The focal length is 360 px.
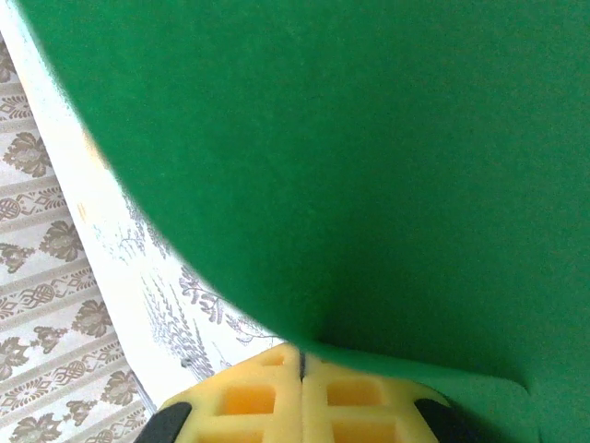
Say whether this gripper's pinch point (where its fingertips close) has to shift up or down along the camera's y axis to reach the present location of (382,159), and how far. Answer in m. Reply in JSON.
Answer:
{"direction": "up", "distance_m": 0.047}

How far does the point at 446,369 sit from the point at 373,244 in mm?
29

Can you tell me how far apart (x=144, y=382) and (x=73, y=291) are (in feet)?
0.691

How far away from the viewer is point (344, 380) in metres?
0.070

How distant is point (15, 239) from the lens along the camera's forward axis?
1.792ft

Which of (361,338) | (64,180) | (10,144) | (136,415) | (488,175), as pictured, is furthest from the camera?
(136,415)

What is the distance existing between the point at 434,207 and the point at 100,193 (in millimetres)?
279

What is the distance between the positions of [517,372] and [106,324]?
69.7 cm

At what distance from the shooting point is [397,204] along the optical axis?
0.066 metres

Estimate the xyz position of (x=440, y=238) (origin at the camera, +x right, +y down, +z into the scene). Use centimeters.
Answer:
(2.5, 0.3, 6.3)

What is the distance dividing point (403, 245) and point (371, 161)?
0.017 metres

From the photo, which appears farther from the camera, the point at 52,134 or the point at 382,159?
the point at 52,134

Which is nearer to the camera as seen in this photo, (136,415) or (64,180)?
(64,180)

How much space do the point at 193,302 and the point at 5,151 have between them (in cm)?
55.1

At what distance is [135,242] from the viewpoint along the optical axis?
9.16 inches

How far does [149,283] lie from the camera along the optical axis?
24.1cm

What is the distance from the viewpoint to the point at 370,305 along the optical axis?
0.079 m

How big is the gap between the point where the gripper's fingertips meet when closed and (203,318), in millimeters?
88

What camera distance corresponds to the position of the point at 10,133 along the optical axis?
21.13 inches

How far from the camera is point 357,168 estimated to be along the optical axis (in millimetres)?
69

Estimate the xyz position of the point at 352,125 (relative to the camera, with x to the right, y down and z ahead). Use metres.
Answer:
(0.010, -0.018, 0.066)

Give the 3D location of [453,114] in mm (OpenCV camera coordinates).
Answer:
(24, -16, 55)

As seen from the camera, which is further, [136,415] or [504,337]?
[136,415]

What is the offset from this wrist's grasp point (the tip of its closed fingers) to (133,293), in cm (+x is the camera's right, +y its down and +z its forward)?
(-14.4, 2.7, 21.7)

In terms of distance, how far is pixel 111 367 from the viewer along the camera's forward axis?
63.6cm

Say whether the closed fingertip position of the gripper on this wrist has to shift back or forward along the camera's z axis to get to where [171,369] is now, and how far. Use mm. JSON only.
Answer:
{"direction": "forward", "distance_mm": 188}

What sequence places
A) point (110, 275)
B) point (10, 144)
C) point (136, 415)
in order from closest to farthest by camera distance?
point (110, 275), point (10, 144), point (136, 415)
